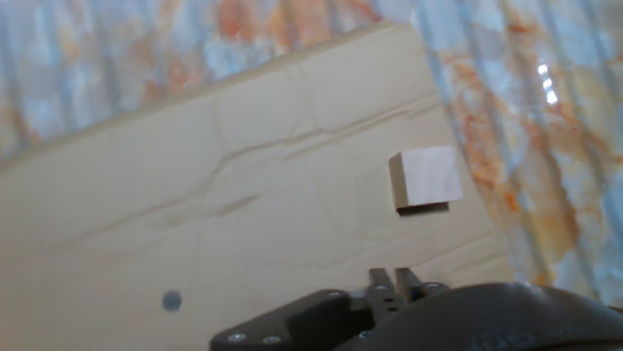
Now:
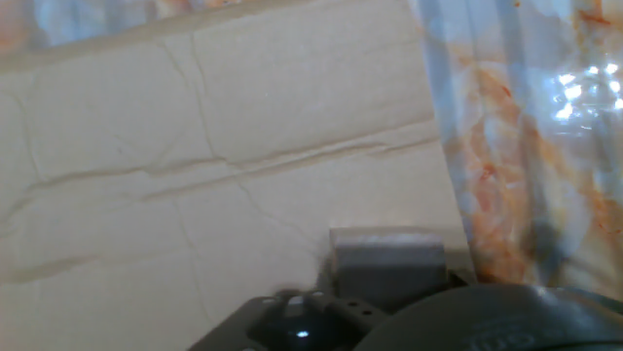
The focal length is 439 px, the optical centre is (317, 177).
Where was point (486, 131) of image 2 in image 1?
[465, 97]
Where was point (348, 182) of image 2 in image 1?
[395, 134]
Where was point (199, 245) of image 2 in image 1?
[318, 178]
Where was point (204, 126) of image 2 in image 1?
[312, 112]
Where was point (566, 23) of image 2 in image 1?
[501, 33]
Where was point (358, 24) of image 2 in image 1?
[388, 47]
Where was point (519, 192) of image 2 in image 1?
[488, 129]
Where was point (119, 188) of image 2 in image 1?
[270, 152]
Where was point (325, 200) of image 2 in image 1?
[384, 145]
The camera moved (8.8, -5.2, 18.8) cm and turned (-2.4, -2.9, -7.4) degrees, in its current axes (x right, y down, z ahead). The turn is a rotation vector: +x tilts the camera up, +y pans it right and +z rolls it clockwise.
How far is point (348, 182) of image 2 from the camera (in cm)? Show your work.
Match in image 1: (395, 134)
Lens distortion: small
With the camera's turn undone = (395, 134) rotated by (2.4, 2.9, 7.4) degrees = (425, 127)
Shift in x = 425 − 348 = 77 px
Pixels from centre = 425 − 317 = 108 px
Depth = (focal length × move right − pixels from centre × move ahead) ÷ shift = (439 × 8.8 − 108 × 18.8) ÷ 77 = (3863.2 − 2030.4) ÷ 77 = 1832.8 ÷ 77 = 23.8 cm
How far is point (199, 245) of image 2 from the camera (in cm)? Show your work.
Match in image 1: (318, 178)
Lens distortion: small
With the camera's turn undone = (318, 178) rotated by (2.4, 2.9, 7.4) degrees = (341, 161)
Shift in x = 341 − 199 = 142 px
Pixels from centre = 341 − 317 = 24 px
Depth = (focal length × move right − pixels from centre × move ahead) ÷ shift = (439 × 8.8 − 24 × 18.8) ÷ 142 = (3863.2 − 451.2) ÷ 142 = 3412 ÷ 142 = 24.0 cm
